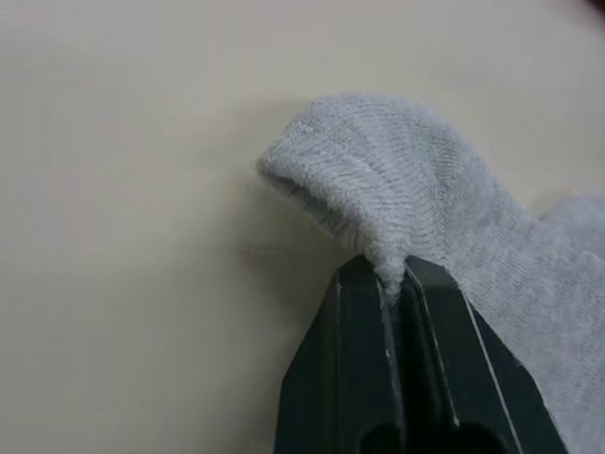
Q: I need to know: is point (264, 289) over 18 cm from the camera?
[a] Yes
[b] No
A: b
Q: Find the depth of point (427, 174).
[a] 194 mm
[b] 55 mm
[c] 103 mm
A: c
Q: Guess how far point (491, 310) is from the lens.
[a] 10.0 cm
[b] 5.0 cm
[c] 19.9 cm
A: a
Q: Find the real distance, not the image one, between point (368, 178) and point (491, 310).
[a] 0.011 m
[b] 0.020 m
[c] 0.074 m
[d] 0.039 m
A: d
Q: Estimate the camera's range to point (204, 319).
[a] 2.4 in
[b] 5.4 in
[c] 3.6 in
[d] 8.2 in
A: c
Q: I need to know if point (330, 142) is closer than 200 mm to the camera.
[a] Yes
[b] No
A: a
